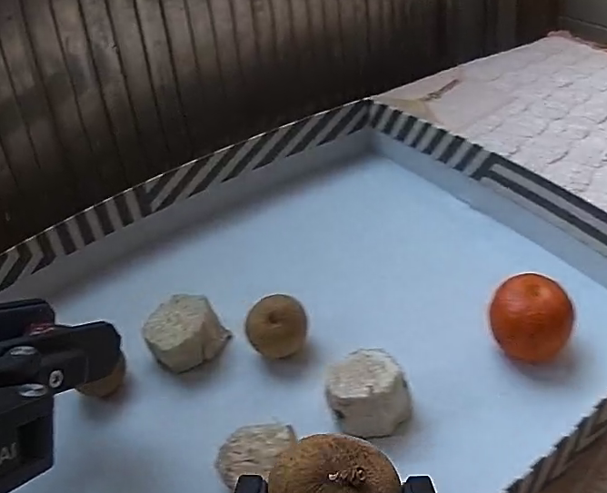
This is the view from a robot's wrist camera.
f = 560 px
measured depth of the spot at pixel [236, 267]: 0.27 m
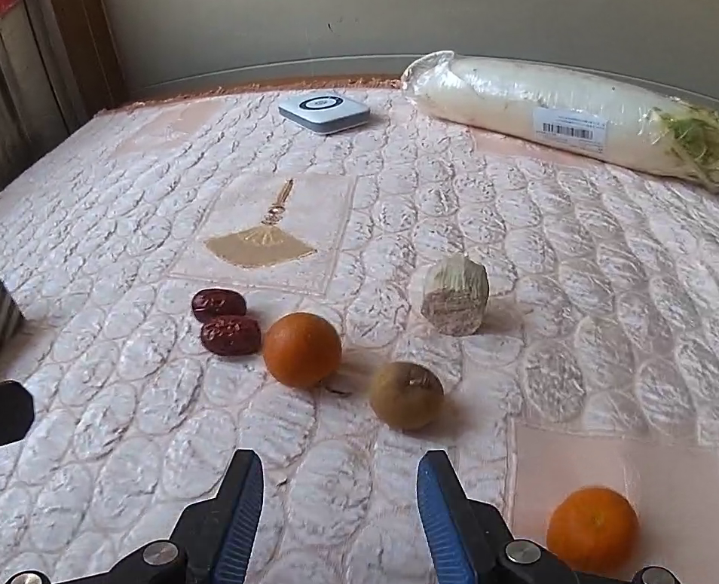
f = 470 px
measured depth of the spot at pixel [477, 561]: 0.07 m
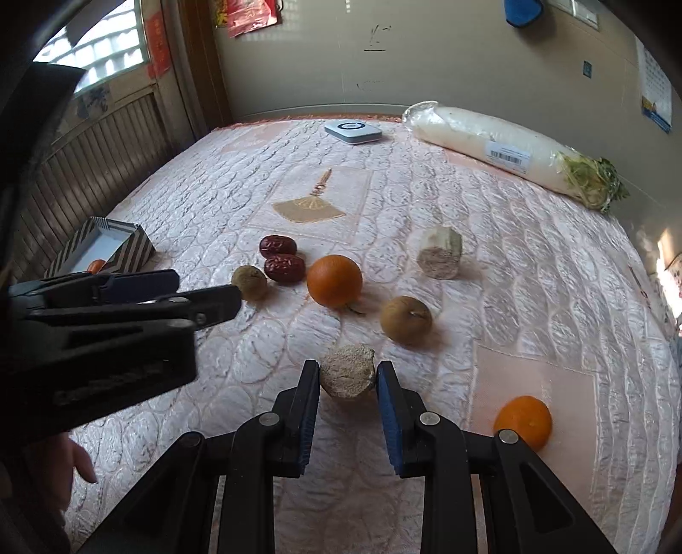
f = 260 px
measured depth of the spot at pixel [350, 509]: 0.09 m
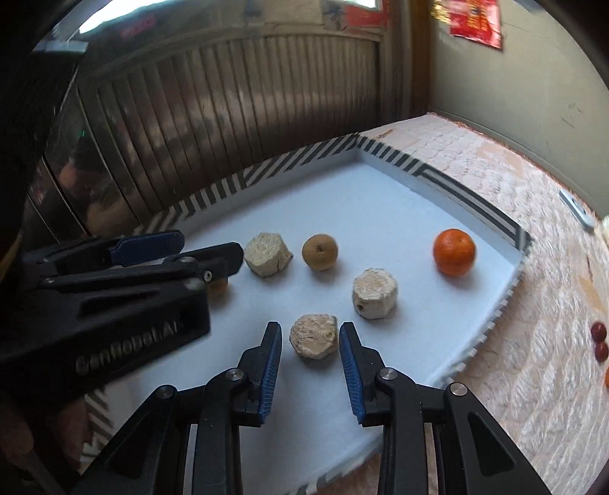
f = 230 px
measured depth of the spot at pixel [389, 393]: 0.07 m
